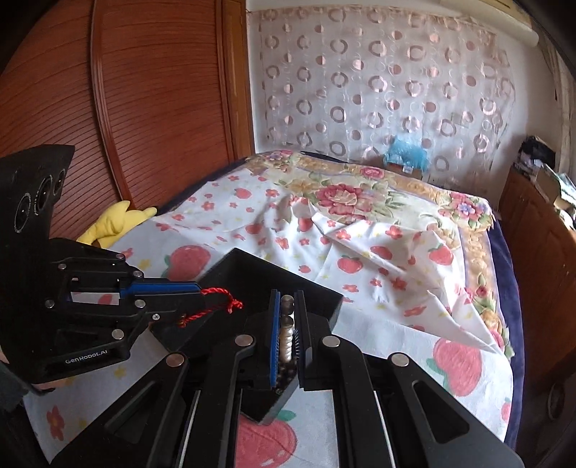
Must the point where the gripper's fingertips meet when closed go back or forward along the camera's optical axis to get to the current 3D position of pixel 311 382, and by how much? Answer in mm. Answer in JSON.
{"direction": "back", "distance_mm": 61}

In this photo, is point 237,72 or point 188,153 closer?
point 188,153

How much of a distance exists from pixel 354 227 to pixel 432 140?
4.483ft

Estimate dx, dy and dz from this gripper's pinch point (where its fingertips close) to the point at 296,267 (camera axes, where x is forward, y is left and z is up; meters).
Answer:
(0.496, -0.026, -0.034)

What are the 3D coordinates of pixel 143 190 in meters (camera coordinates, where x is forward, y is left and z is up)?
(0.808, 0.630, 0.229)

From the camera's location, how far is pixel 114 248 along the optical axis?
1.111 feet

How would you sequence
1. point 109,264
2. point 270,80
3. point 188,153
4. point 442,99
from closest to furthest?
point 109,264 < point 188,153 < point 442,99 < point 270,80

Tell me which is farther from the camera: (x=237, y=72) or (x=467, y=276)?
(x=237, y=72)

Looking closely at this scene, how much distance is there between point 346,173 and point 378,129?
2.723ft

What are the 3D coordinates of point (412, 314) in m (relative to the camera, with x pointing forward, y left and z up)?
(0.413, -0.275, -0.158)

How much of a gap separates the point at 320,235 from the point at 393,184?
1.946ft

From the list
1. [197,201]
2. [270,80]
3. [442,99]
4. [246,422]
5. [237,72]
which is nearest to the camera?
[246,422]

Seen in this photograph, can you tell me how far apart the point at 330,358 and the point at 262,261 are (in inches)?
6.05

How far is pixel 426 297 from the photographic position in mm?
435

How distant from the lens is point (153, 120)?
72.4 cm

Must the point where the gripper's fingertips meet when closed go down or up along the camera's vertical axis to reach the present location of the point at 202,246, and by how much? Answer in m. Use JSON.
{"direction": "up", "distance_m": 0.030}

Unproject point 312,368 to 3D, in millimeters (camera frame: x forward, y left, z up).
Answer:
(71, -9, -46)

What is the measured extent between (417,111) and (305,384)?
6.388ft

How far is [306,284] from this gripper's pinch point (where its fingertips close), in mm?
72

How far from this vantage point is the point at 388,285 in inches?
22.27

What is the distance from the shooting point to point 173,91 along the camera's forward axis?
2.425 feet

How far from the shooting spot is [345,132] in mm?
1714

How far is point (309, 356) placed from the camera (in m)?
0.074

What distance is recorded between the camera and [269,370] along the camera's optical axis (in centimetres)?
6.7

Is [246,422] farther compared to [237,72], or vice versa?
[237,72]

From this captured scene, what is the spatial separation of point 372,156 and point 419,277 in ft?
4.975

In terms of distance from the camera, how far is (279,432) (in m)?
0.140
